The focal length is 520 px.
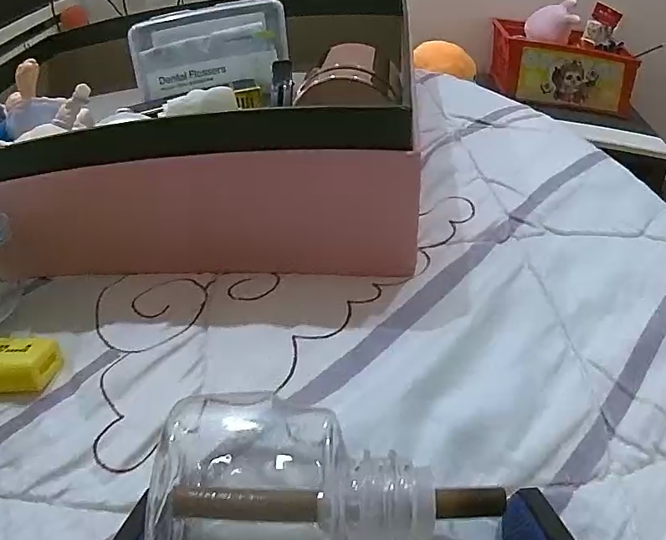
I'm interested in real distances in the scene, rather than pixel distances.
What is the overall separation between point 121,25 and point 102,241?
0.26m

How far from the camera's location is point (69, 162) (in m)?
0.15

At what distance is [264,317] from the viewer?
0.16 metres

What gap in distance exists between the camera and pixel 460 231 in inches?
7.28

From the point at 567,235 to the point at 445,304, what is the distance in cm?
6.5

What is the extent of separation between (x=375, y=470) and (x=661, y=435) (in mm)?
83

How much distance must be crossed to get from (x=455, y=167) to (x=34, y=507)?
204 mm

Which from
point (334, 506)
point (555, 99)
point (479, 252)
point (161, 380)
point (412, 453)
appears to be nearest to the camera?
point (334, 506)

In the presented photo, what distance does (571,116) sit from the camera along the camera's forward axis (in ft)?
3.41

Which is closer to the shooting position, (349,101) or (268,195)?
(268,195)

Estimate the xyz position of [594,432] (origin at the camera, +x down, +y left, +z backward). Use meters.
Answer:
(0.040, -0.068, -0.116)

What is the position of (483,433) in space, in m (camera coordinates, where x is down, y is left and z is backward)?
(0.040, -0.037, -0.120)

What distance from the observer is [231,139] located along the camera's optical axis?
0.15m

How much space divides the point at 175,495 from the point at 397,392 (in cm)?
6.4

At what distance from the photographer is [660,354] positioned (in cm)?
13.5

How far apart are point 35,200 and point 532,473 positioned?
0.589ft

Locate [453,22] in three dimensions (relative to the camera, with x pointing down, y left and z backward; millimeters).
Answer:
(-645, -299, -1195)

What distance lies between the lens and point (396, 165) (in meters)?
0.15

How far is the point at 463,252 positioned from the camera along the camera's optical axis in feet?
0.58

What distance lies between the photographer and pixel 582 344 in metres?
0.14

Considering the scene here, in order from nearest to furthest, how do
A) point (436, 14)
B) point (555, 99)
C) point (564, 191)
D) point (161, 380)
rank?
point (161, 380)
point (564, 191)
point (555, 99)
point (436, 14)

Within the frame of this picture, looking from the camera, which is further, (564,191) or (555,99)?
(555,99)

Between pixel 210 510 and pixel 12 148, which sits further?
pixel 12 148
